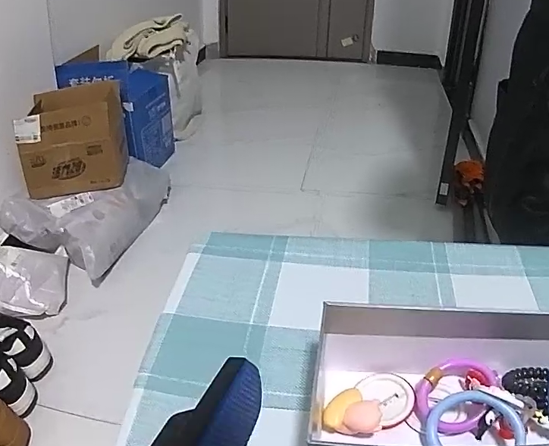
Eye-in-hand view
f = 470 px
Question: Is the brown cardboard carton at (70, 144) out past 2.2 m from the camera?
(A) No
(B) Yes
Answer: (A)

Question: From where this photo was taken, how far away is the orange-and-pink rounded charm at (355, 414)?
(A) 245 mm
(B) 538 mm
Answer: (A)

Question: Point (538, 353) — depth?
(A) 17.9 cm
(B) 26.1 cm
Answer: (B)

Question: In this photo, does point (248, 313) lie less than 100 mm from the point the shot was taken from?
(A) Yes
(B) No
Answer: (B)

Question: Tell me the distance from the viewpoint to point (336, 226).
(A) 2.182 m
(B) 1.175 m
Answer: (B)

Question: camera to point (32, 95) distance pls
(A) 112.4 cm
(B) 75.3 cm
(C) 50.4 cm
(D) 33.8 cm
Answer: (A)

